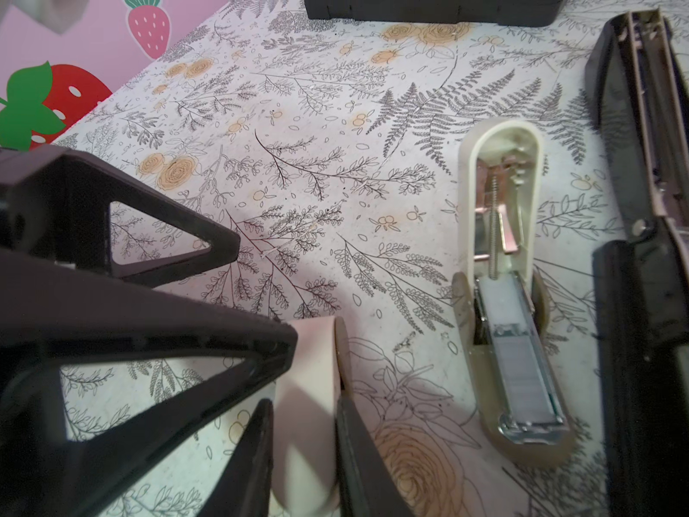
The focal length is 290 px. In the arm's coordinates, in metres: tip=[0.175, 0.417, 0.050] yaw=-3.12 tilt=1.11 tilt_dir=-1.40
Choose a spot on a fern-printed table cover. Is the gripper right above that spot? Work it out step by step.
Fern-printed table cover: at (291, 123)
Going straight down, the gripper lands at: (302, 416)
Error right in the image ~ -0.018 m
Error up in the image ~ 0.214 m
Image right, in the arm's axes = (cos(yaw), sin(yaw)) = (cos(-3.12), sin(-3.12)) = (-1.000, -0.022)
Image up, in the arm's axes = (-sin(yaw), cos(yaw)) = (0.022, -1.000)
Move = error right * image right + error up * image up = -0.018 * (-1.000, -0.022) + 0.214 * (0.022, -1.000) = (0.023, -0.214) m
Target = tip + move = (0.175, 0.417) + (0.023, -0.214) = (0.198, 0.203) m
Length of the move = sqrt(0.023**2 + (-0.214)**2) = 0.215 m
Lined up (within 0.02 m)? 0.215 >= 0.02, so no
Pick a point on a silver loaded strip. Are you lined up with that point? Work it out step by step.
Silver loaded strip: at (532, 421)
Going straight down, the gripper lands at: (302, 416)
Error right in the image ~ 0.073 m
Error up in the image ~ -0.002 m
Image right, in the arm's axes = (cos(yaw), sin(yaw)) = (cos(-3.12), sin(-3.12)) = (-1.000, -0.022)
Image up, in the arm's axes = (-sin(yaw), cos(yaw)) = (0.022, -1.000)
Move = error right * image right + error up * image up = 0.073 * (-1.000, -0.022) + (-0.002) * (0.022, -1.000) = (-0.073, 0.000) m
Target = tip + move = (0.175, 0.417) + (-0.073, 0.000) = (0.102, 0.417) m
Length of the move = sqrt((-0.073)**2 + 0.000**2) = 0.073 m
Lined up (within 0.02 m)? 0.073 >= 0.02, so no
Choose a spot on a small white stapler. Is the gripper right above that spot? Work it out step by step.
Small white stapler: at (501, 307)
Going straight down, the gripper lands at: (302, 416)
Error right in the image ~ 0.076 m
Error up in the image ~ 0.033 m
Image right, in the arm's axes = (cos(yaw), sin(yaw)) = (cos(-3.12), sin(-3.12)) = (-1.000, -0.022)
Image up, in the arm's axes = (-sin(yaw), cos(yaw)) = (0.022, -1.000)
Move = error right * image right + error up * image up = 0.076 * (-1.000, -0.022) + 0.033 * (0.022, -1.000) = (-0.075, -0.035) m
Target = tip + move = (0.175, 0.417) + (-0.075, -0.035) = (0.100, 0.382) m
Length of the move = sqrt((-0.075)**2 + (-0.035)**2) = 0.083 m
Lined up (within 0.02 m)? 0.083 >= 0.02, so no
